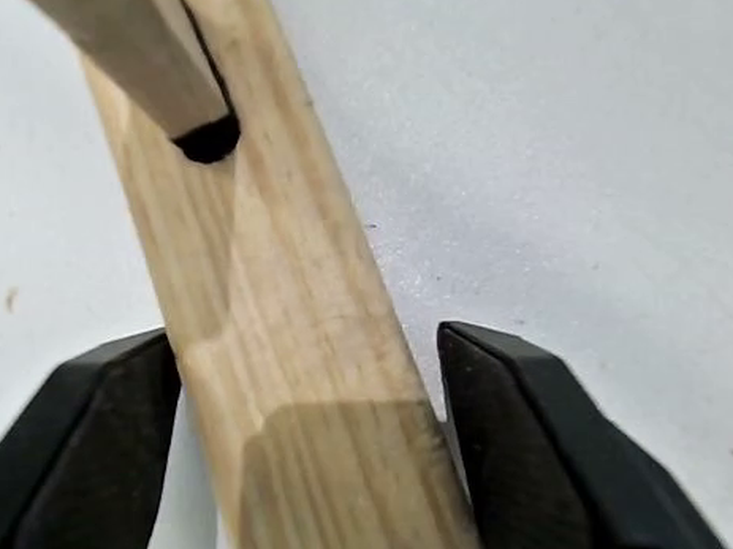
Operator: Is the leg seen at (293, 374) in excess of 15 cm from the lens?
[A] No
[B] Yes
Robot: [A] No
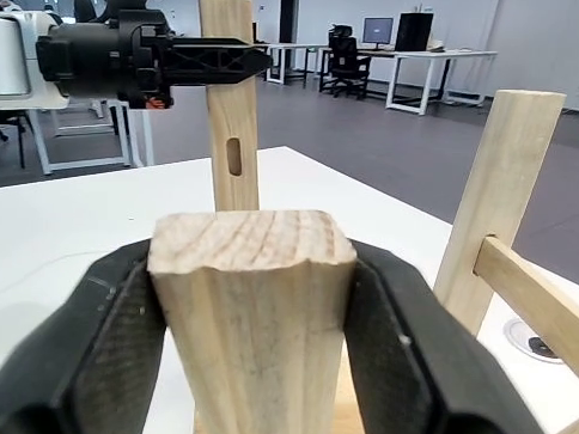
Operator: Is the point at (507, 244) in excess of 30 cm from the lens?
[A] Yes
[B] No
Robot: [B] No
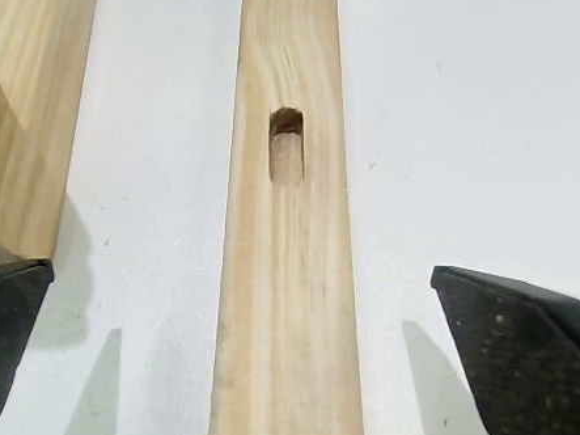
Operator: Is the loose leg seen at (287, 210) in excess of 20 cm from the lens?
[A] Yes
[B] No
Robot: [B] No
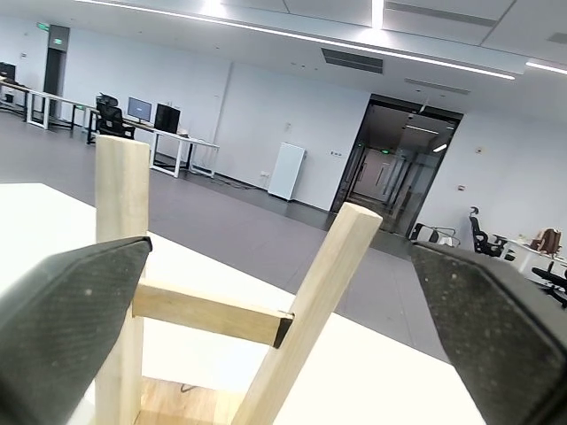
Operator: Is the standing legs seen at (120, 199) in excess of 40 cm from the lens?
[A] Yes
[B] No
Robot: [B] No
